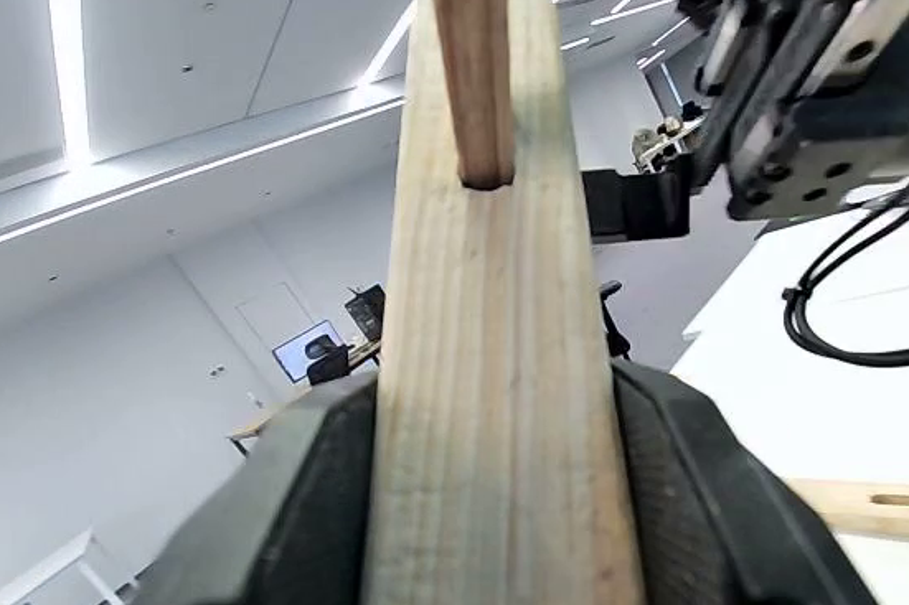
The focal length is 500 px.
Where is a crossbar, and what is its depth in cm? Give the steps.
Pixel: (470, 55)
Edge pixels: (442, 64), (508, 62)
Size in pixels = sqrt((508 - 442)^2 + (64 - 62)^2) = 66 px
Real size ≈ 1.2 cm
Distance = focal length * real size / size in pixels = 500 * 1.2 / 66 = 9.1 cm
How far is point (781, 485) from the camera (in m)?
0.059
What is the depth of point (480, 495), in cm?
7.6
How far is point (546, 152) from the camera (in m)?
0.108
